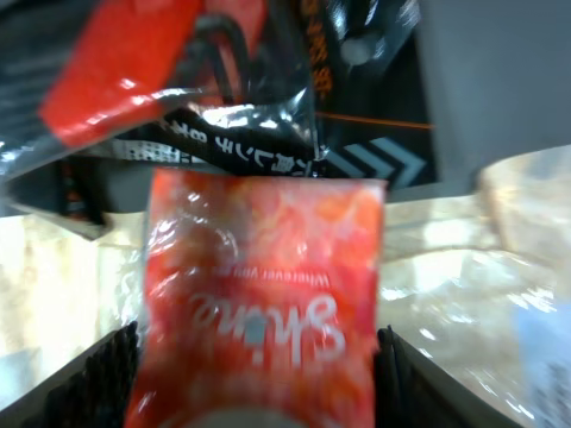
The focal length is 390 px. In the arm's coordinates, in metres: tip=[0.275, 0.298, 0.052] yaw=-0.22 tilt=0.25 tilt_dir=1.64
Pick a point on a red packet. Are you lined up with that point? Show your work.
Red packet: pixel (261, 345)
Spot straight below the gripper: (248, 351)
Offset right in the image: about 0.004 m
Offset up in the image: about 0.011 m
Image right, in the arm's axes = (cos(yaw), sin(yaw)) = (cos(-0.22), sin(-0.22)) = (0.976, -0.218)
Image up, in the arm's axes = (-sin(yaw), cos(yaw)) = (0.218, 0.976)
Move = offset right * image right + offset up * image up = 0.004 * (0.976, -0.218) + 0.011 * (0.218, 0.976) = (0.006, 0.010) m
Target = tip + move = (0.275, 0.298) + (0.006, 0.010) = (0.281, 0.308) m
Length of the move = sqrt(0.006^2 + 0.010^2) = 0.012 m
Lined up (within 0.02 m)? 0.012 < 0.02, so yes
